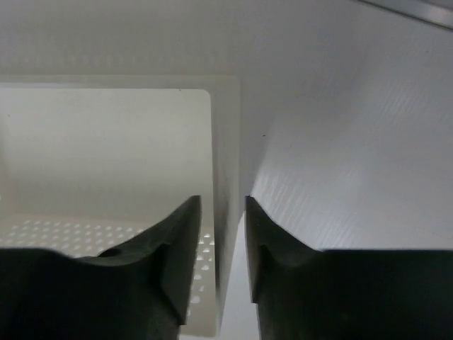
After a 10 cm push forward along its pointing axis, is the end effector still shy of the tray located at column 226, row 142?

nope

